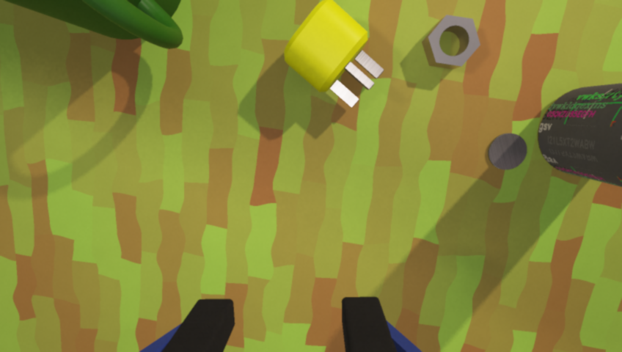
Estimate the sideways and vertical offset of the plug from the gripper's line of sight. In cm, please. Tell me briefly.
Slide 1.4 cm to the right and 8.9 cm up.
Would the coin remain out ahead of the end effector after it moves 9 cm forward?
Yes
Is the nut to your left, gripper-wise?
No
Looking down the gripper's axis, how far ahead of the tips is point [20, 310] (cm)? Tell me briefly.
14.2 cm.
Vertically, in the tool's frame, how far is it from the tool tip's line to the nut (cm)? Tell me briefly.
10.2 cm up.
